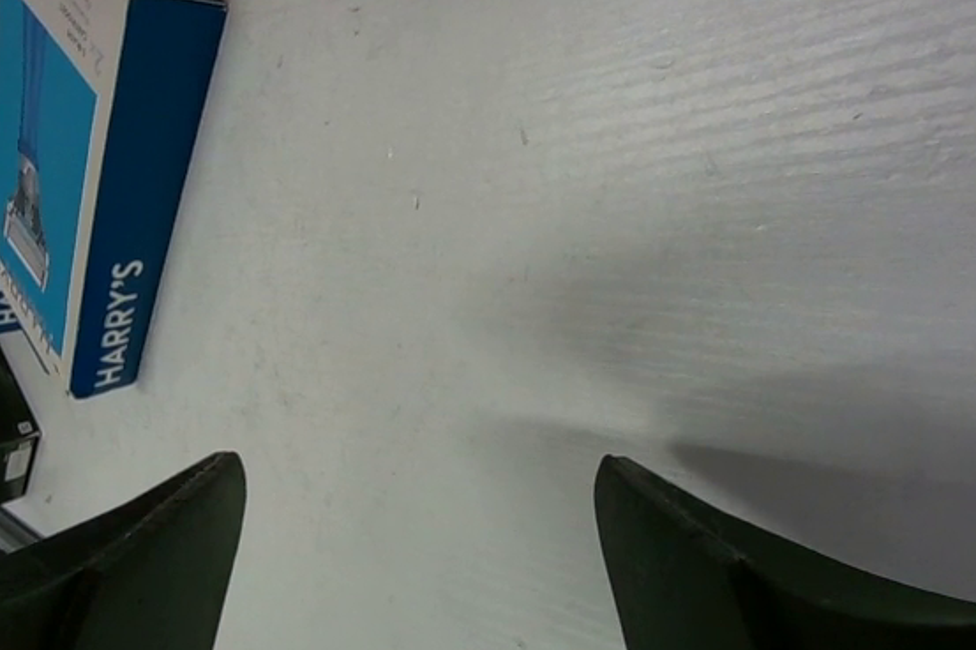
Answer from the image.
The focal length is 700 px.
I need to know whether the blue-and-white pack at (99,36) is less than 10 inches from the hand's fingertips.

yes

